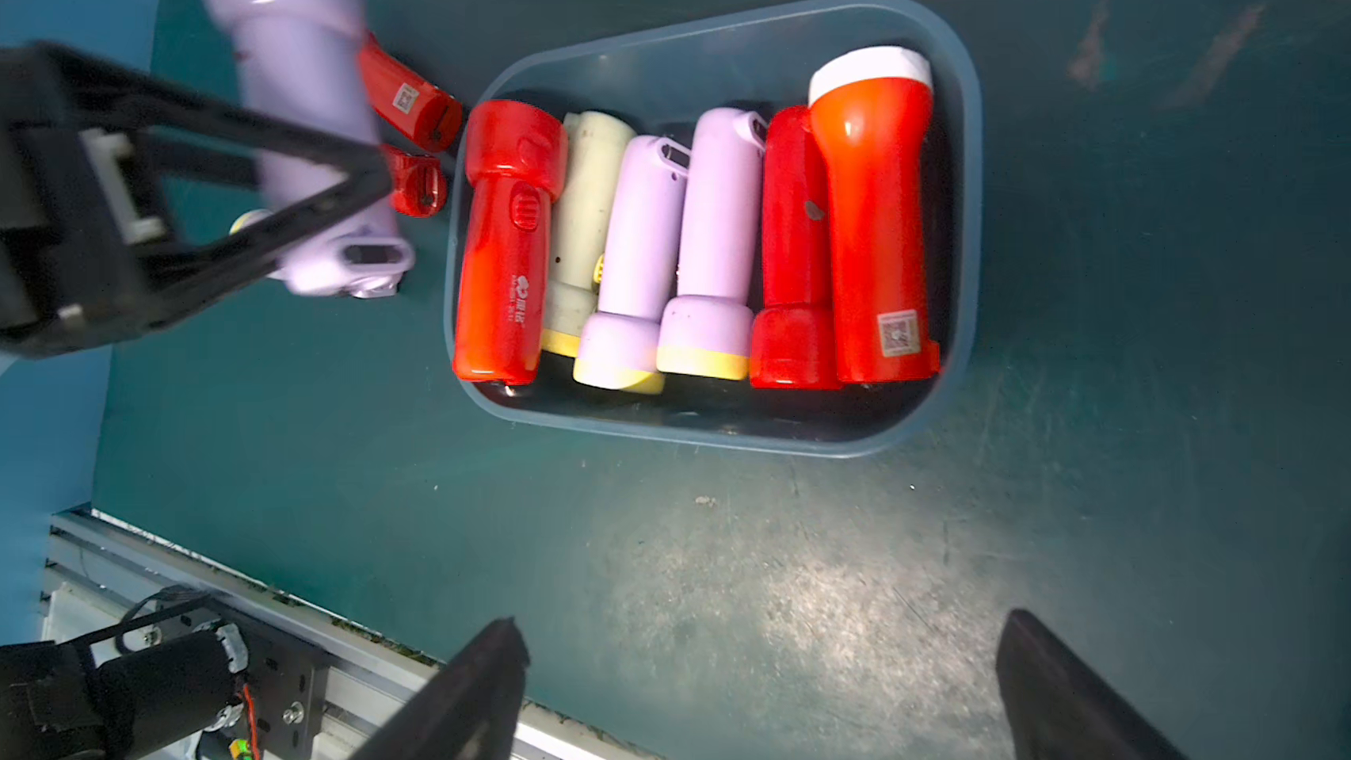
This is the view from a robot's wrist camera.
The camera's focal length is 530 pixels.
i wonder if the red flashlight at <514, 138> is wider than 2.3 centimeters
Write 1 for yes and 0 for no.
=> 1
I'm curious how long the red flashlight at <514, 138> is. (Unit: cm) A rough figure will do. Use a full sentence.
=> Judging from the image, the red flashlight at <514, 138> is about 12 centimeters long.
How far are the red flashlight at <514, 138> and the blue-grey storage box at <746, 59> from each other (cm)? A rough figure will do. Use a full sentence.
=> The estimated distance from the blue-grey storage box at <746, 59> to the red flashlight at <514, 138> is 11 centimeters.
